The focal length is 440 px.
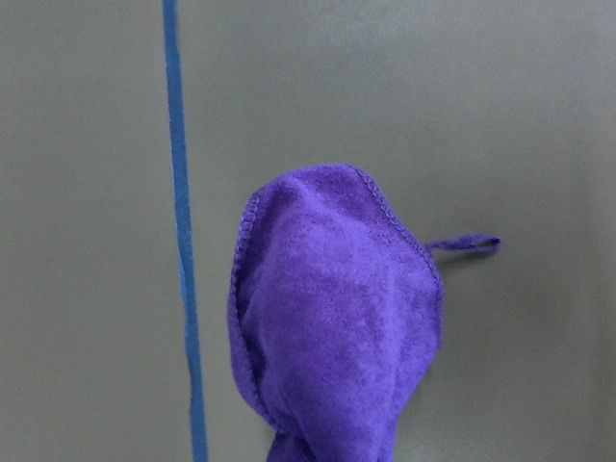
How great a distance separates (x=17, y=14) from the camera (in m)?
0.296

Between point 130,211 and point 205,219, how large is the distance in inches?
1.99

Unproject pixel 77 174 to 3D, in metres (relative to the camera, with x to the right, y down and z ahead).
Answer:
(-0.152, -0.036, 0.292)

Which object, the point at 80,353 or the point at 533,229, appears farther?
the point at 80,353

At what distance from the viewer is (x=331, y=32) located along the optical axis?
0.272 m

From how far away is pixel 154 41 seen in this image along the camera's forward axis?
285 mm

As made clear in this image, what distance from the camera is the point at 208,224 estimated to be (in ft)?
0.926

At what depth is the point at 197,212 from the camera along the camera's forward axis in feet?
0.928

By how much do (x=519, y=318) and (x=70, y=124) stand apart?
12.09 inches

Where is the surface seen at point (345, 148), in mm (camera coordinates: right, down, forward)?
(22, -50, 272)

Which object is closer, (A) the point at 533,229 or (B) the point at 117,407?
(A) the point at 533,229

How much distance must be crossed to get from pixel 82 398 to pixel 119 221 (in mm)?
120

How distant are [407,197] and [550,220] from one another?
0.272 feet

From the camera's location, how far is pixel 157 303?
0.286 meters

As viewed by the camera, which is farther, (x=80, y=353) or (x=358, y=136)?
(x=80, y=353)

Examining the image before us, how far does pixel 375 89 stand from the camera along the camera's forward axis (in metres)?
0.270

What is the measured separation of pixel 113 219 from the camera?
29.0 centimetres

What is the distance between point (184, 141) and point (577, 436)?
29.6 centimetres

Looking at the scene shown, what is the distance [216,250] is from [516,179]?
18.7 cm

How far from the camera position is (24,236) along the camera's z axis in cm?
29.7

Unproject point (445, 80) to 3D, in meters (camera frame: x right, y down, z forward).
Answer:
(0.081, -0.089, 0.265)
